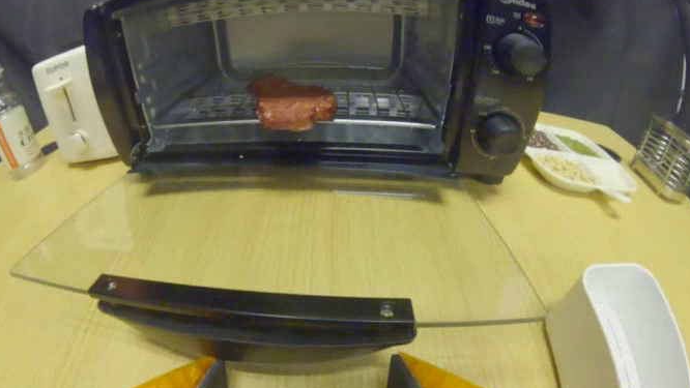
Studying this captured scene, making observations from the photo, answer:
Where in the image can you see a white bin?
(626, 356)

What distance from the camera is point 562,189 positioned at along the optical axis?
287mm

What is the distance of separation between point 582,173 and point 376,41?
0.31 meters

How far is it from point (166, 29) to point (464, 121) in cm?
28.7

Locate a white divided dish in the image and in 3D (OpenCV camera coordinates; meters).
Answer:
(579, 158), at (0.285, -0.059, 0.327)

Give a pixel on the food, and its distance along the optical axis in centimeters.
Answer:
[291, 103], 23.7 centimeters

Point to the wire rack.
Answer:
[367,106]

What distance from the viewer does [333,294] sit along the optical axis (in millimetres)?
173

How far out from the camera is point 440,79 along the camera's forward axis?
249 millimetres

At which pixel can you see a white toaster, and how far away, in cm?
[72,103], 25.6 cm

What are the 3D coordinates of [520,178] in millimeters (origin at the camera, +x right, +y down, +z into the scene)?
(175, -23, 299)

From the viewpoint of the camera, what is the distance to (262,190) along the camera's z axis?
0.879 ft

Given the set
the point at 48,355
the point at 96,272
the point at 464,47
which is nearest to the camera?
the point at 48,355

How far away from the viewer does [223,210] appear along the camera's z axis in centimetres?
24.3

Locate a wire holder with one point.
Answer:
(667, 154)

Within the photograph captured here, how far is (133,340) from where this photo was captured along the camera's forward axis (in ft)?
0.44

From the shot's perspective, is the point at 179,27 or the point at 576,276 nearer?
the point at 576,276

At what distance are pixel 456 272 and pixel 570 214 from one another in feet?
0.51

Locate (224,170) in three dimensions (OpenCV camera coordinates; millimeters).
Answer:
(-94, -23, 250)

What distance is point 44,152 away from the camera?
1.200 ft

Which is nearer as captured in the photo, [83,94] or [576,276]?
[576,276]

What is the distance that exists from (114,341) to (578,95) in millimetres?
859

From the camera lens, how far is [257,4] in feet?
0.86
